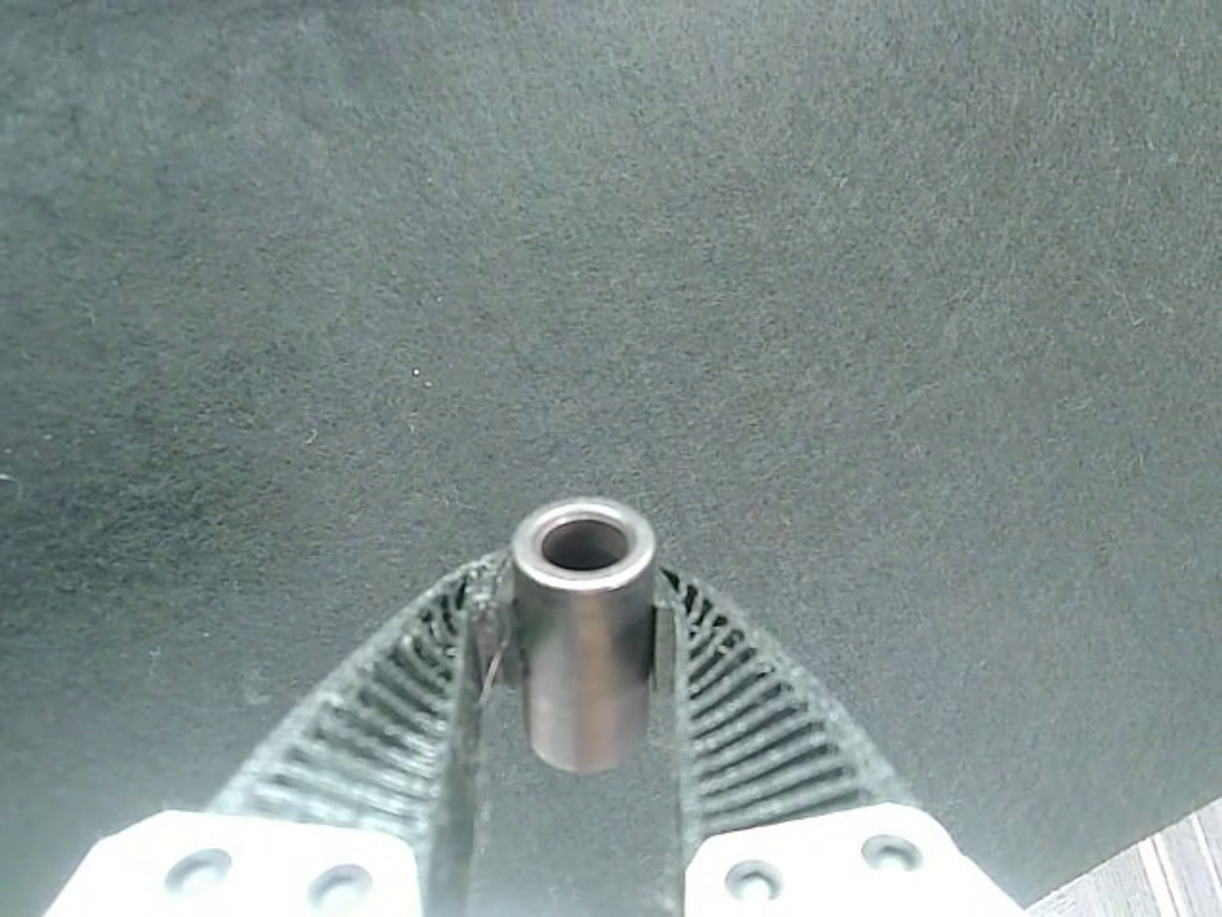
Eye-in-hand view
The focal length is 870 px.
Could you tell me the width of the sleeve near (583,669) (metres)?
0.020 metres
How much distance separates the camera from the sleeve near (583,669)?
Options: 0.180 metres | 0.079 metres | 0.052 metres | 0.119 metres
0.119 metres
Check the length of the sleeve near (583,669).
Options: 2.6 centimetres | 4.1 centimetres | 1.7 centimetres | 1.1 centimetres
4.1 centimetres
